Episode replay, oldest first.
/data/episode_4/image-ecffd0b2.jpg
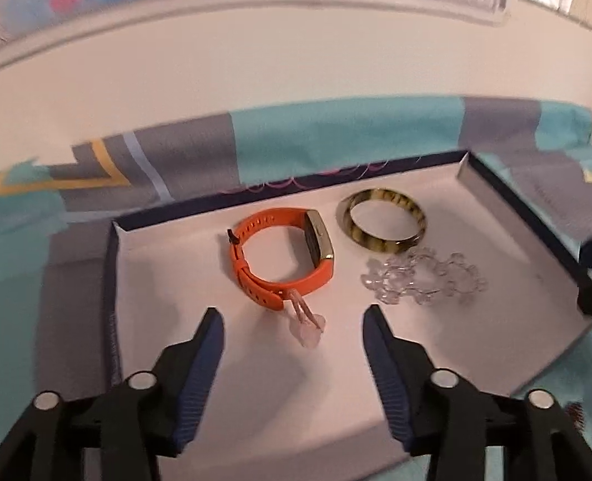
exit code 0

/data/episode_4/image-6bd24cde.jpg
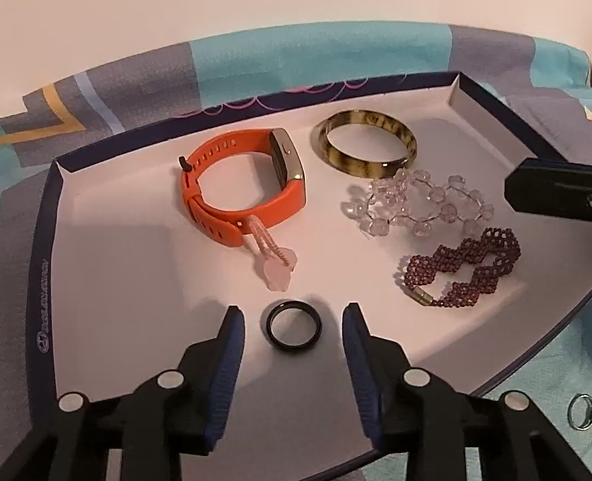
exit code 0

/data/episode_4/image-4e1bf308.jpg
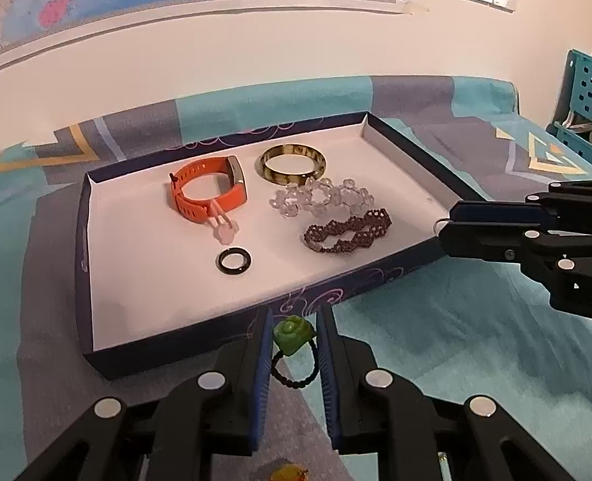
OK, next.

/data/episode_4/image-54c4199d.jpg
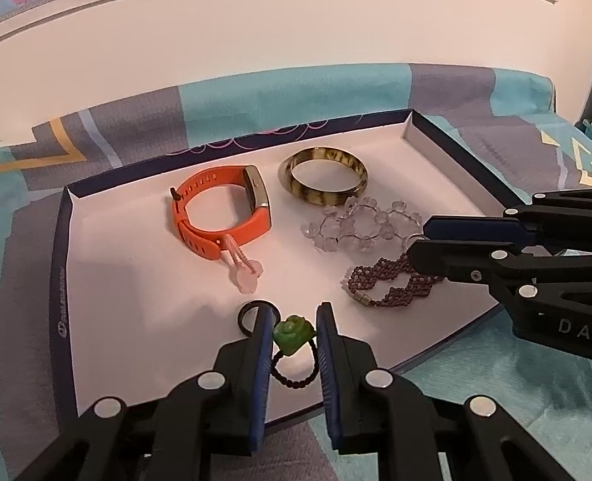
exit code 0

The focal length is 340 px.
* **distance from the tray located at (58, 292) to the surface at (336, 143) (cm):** 22.9
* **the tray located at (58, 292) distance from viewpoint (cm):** 14.7
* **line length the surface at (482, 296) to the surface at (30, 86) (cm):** 38.7
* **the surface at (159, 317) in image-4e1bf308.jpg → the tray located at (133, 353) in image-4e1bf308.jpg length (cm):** 4.2
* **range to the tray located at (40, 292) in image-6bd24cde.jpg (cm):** 11.5
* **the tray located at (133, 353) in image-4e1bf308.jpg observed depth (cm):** 15.4
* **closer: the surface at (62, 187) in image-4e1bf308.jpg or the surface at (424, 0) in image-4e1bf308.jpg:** surface at (62, 187) in image-4e1bf308.jpg
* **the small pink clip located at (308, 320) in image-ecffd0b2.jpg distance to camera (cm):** 18.1
